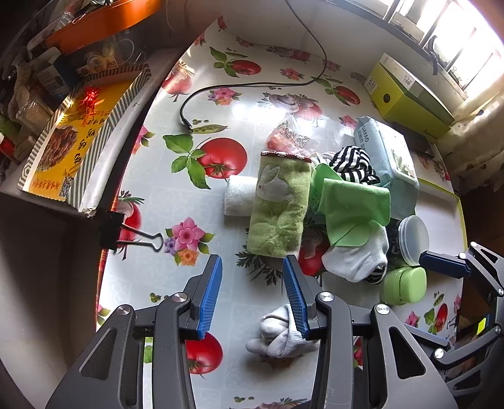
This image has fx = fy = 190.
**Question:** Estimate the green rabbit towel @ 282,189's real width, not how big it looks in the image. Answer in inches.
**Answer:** 2.2 in

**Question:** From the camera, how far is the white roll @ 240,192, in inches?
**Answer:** 8.7 in

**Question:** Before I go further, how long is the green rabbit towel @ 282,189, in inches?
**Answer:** 4.1 in

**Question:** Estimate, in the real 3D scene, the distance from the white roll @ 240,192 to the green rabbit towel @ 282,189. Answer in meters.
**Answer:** 0.053 m

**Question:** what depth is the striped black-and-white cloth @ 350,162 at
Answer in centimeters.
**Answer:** 21.0 cm

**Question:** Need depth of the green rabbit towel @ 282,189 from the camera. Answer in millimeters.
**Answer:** 192 mm

